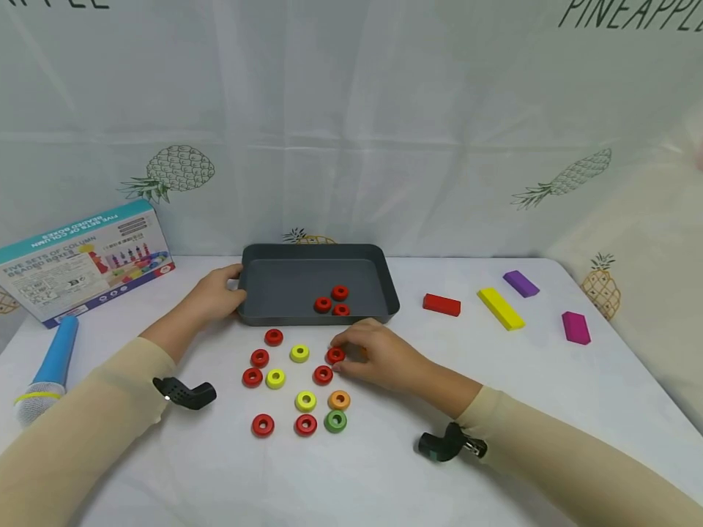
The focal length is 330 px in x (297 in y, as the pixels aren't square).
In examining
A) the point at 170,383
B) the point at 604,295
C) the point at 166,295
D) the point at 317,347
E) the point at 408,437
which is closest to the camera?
the point at 170,383

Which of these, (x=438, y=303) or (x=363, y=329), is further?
(x=438, y=303)

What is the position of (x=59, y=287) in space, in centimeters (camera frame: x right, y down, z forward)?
(-43.1, 4.0, 44.1)

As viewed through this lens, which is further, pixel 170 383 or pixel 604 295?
pixel 604 295

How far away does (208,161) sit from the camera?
45.0 centimetres

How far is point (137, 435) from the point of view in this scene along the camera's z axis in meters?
0.338

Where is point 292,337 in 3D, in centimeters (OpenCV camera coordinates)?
(-9.6, 13.4, 53.7)

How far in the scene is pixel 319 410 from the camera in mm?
454

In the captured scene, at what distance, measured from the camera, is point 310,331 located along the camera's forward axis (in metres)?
0.548

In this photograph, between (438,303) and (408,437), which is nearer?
(408,437)

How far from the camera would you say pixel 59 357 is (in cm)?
42.3

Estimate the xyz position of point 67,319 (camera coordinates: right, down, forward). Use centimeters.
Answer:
(-44.7, 9.9, 47.1)

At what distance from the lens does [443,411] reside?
42.2 cm

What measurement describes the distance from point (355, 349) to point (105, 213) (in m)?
0.438

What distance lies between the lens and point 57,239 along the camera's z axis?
1.319 feet

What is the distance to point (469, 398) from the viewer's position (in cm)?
41.2

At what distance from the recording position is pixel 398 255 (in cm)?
71.1

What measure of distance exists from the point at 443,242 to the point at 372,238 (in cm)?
14.4

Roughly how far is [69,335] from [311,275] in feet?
1.332

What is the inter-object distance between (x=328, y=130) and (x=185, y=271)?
1.297 ft

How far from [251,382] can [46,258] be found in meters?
0.338

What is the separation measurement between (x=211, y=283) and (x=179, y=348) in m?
0.111

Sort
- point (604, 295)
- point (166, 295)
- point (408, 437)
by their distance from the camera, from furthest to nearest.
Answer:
point (604, 295) → point (166, 295) → point (408, 437)
